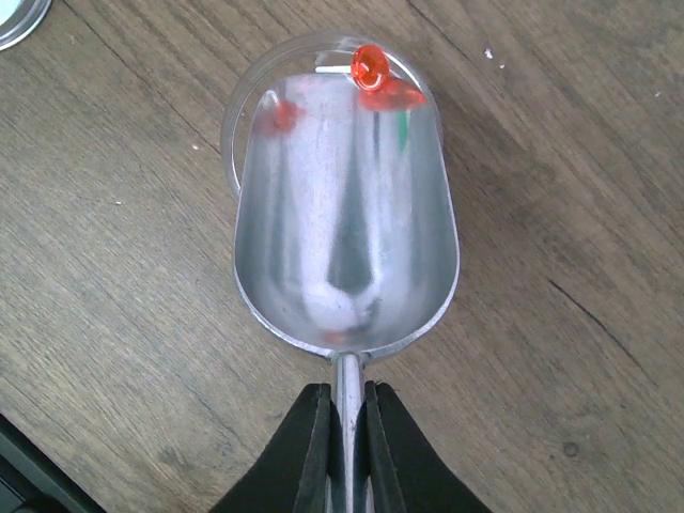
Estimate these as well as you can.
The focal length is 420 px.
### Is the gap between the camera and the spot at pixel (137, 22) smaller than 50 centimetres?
yes

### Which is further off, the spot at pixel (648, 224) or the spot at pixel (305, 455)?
spot at pixel (648, 224)

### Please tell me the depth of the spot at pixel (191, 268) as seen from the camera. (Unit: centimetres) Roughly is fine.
21

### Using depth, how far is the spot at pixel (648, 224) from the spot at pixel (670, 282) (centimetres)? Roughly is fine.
3

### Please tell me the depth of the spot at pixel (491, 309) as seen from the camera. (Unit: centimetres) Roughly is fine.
22

